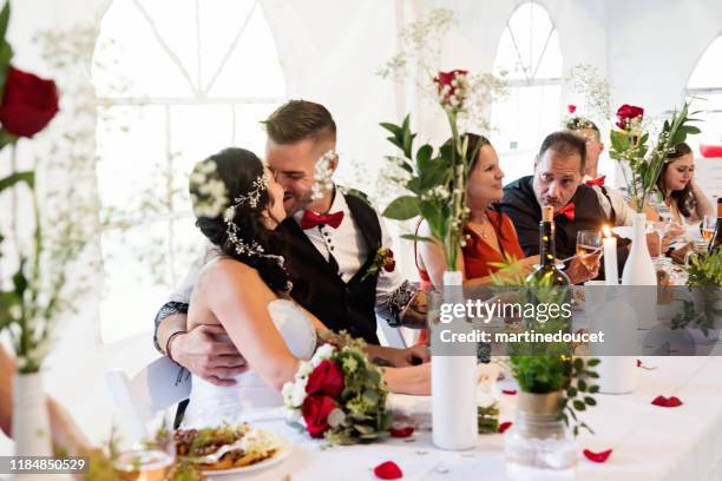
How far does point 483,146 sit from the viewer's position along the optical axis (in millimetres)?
3189

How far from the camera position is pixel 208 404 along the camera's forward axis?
7.97ft

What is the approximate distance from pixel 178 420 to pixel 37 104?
5.82 ft

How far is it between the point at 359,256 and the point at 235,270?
0.81 m

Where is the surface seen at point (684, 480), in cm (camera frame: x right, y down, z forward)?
(61, 45, 180)

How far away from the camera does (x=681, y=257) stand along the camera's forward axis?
362 centimetres

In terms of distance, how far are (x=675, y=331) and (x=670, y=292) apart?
17 cm

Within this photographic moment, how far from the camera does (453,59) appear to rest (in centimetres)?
520

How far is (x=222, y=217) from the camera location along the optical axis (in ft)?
7.94

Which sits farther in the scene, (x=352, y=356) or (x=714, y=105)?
(x=714, y=105)

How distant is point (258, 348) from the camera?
7.15ft

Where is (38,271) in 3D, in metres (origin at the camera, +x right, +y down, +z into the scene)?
(-0.38, 0.04, 1.12)

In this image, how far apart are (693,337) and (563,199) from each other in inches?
50.7

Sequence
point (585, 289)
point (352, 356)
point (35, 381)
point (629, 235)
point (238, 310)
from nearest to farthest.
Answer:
point (35, 381) → point (352, 356) → point (238, 310) → point (585, 289) → point (629, 235)

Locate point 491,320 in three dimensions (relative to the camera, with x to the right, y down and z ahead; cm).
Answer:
(32, 20, 239)

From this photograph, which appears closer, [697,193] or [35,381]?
[35,381]

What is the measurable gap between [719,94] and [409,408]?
650cm

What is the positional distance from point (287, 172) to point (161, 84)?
3.46ft

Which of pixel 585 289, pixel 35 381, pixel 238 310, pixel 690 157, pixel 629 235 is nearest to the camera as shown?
pixel 35 381

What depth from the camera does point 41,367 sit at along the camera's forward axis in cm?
114

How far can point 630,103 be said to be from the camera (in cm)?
788

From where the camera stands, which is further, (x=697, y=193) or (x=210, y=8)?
(x=697, y=193)

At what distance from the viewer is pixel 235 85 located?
156 inches
